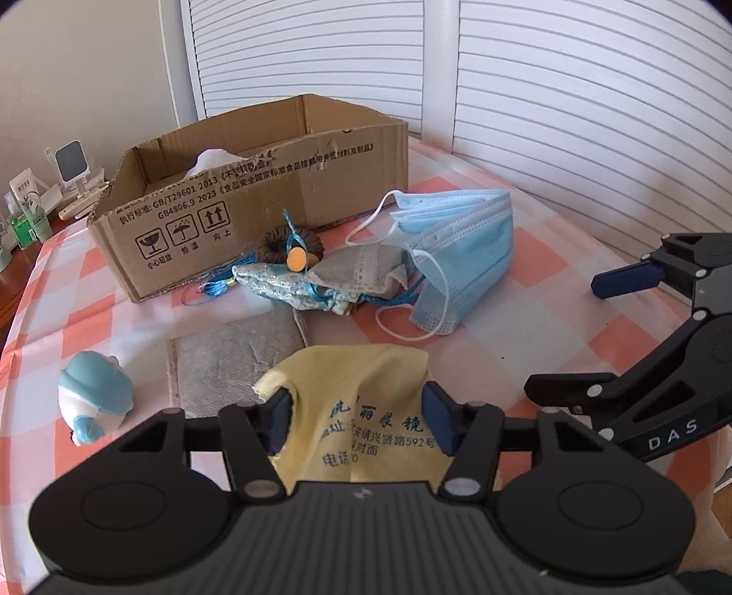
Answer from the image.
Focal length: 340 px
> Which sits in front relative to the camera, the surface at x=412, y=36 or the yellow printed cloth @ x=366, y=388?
The yellow printed cloth @ x=366, y=388 is closer.
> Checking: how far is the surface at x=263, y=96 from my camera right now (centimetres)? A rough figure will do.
Depth: 64 centimetres.
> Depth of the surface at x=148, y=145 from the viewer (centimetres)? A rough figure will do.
It's about 34 centimetres away.
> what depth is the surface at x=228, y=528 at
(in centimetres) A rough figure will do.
I'd say 5 centimetres.
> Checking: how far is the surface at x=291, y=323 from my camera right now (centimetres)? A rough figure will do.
Depth: 19 centimetres.
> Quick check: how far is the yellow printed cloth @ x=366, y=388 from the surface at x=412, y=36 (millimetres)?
~506 millimetres
